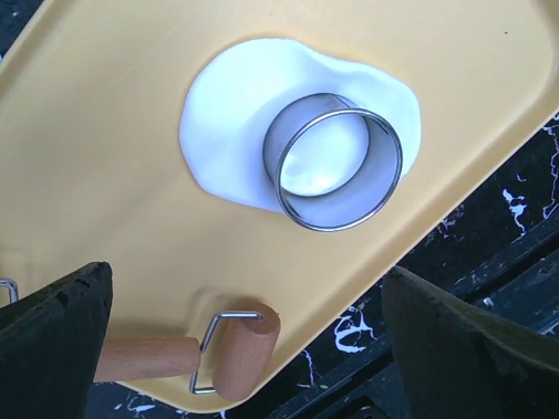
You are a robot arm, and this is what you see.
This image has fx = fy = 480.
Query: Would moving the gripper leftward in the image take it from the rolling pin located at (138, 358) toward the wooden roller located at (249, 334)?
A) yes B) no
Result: B)
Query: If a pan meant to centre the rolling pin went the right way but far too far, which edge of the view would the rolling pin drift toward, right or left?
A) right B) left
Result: A)
